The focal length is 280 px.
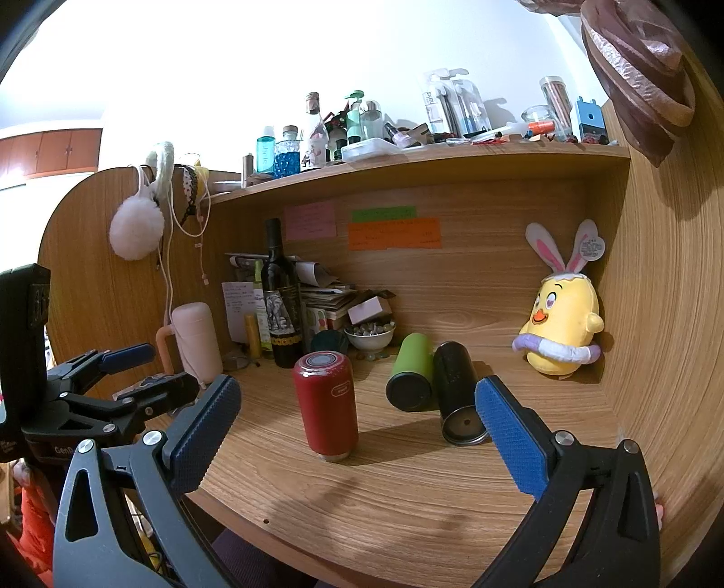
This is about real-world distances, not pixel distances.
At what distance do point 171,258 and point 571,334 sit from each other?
736 mm

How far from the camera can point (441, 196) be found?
52.6 cm

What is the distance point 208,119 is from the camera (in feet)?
2.517

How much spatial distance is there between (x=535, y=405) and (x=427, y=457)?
0.191 metres

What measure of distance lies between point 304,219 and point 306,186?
0.229 metres

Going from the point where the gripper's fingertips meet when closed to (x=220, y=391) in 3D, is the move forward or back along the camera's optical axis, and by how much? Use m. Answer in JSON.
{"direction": "back", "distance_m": 0.036}

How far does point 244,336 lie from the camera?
0.623m

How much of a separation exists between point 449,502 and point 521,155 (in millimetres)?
409

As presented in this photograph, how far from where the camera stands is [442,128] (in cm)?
44.8

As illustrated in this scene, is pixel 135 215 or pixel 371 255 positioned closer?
pixel 135 215

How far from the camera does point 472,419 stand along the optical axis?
11.36 inches

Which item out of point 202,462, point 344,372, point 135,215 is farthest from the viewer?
point 135,215

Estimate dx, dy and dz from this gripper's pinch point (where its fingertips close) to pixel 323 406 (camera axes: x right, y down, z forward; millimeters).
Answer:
(-34, 68, 132)

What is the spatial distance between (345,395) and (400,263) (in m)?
0.394

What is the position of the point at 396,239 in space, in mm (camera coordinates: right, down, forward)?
(87, -133, 593)

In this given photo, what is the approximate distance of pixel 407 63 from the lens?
477mm

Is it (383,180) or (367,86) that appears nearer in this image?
(383,180)

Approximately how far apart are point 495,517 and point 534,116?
1.795 feet

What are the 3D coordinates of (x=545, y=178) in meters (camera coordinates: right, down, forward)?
(0.367, -0.237, 0.414)

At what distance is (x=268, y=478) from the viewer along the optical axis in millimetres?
263

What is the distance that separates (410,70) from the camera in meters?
0.482

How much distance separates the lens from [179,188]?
1.515 feet

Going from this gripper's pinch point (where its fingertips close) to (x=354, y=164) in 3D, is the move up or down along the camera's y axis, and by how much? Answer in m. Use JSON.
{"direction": "up", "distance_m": 0.228}

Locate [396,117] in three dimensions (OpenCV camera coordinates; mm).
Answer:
(89, -414, 529)

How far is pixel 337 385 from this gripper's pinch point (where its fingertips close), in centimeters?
14.0

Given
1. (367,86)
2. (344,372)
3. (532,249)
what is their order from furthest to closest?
(367,86) > (532,249) > (344,372)

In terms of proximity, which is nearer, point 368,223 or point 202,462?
point 202,462
